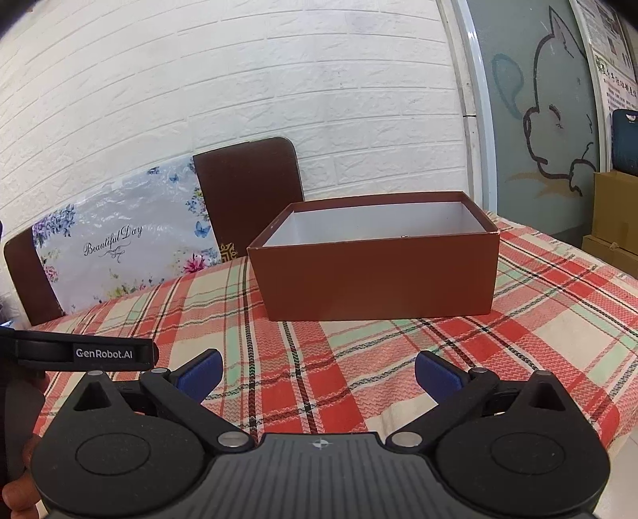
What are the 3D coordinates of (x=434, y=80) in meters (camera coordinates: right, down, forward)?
(0.285, -0.505, 0.587)

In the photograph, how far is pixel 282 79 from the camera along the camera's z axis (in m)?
0.515

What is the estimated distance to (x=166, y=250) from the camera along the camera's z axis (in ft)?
1.850

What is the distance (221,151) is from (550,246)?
63.8 cm

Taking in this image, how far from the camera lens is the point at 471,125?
2.101ft

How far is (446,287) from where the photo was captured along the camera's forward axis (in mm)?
297

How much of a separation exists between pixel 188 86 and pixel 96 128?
0.227 meters

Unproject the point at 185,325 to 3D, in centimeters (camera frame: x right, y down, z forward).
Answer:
(-19.9, 6.6, 39.6)

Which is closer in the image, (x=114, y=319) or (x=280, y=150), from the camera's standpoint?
(x=114, y=319)

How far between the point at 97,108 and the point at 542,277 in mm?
879

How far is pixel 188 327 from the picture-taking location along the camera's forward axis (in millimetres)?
388

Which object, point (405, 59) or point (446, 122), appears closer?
point (405, 59)

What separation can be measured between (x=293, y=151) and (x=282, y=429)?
520 mm

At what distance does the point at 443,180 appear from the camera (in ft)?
2.295

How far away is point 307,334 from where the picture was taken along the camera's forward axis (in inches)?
13.09

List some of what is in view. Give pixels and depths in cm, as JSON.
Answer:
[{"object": "box", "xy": [379, 275], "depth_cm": 30.3}]

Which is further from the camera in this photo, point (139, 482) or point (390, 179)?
point (390, 179)

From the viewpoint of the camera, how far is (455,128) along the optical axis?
0.650 m
